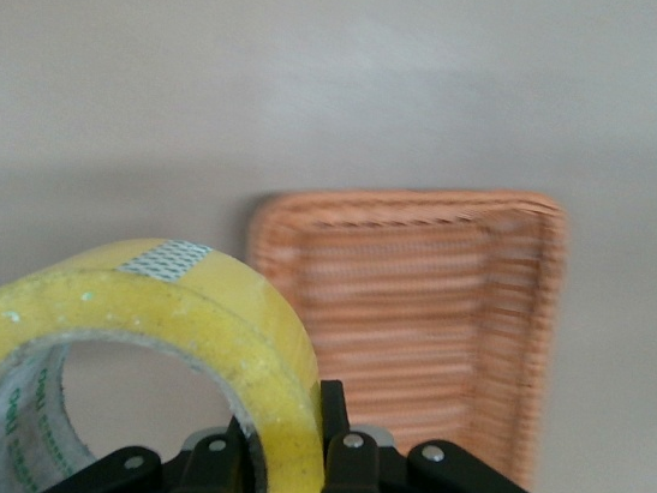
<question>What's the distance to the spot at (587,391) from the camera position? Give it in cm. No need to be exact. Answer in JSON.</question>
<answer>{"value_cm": 48}</answer>
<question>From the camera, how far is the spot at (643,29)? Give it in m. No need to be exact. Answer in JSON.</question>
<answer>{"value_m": 0.39}</answer>
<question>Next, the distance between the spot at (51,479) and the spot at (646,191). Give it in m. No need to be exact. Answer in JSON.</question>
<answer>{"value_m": 0.50}</answer>
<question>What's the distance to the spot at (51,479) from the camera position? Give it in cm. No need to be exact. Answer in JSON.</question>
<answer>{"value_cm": 15}</answer>
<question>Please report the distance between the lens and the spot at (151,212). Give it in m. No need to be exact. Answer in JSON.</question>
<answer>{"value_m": 0.36}</answer>
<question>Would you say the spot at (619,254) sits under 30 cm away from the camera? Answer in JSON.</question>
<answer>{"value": false}</answer>
